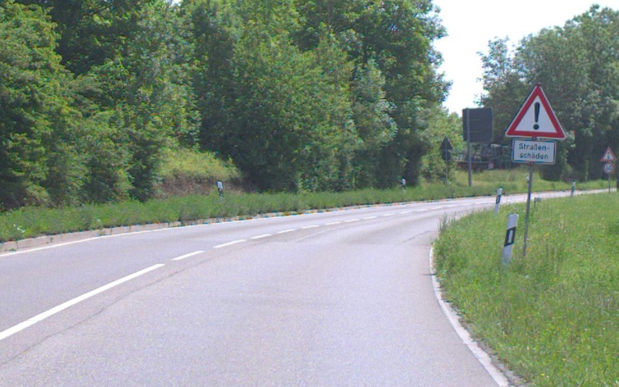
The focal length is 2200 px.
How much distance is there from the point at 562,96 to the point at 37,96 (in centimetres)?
2936

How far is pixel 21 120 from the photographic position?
57.3 metres

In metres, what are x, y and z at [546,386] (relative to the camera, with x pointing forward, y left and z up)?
(15.40, -1.65, -1.33)

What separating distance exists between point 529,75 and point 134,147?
3690cm

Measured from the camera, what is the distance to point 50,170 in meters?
62.3

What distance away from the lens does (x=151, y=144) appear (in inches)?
2796

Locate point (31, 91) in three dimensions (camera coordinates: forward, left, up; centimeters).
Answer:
(4920, 622, 228)

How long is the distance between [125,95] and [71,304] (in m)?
51.9

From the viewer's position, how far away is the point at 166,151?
70.7 metres

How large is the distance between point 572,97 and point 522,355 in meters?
13.8

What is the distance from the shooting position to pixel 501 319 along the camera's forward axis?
20.6 meters

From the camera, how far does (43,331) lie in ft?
62.5

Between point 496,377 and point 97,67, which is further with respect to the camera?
point 97,67

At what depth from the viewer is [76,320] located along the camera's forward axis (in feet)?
68.1

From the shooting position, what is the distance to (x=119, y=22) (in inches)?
2871

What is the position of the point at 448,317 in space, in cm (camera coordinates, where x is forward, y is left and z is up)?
(2244, -141, -125)

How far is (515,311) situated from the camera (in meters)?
20.8

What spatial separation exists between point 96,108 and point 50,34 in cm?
495

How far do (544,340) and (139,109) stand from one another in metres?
52.8
